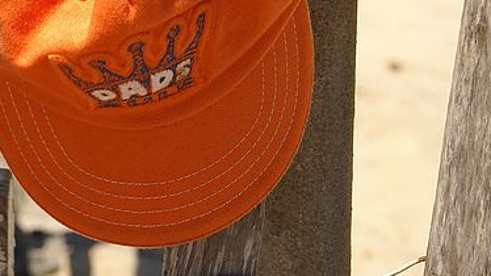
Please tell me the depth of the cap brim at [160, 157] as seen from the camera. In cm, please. 97.8 centimetres
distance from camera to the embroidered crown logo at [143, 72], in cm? 91.7 centimetres
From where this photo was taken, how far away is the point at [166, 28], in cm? 89.9 centimetres
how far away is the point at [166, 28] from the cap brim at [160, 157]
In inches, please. 3.9 inches
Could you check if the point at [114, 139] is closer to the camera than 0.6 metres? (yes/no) no
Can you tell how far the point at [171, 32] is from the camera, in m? 0.903 metres
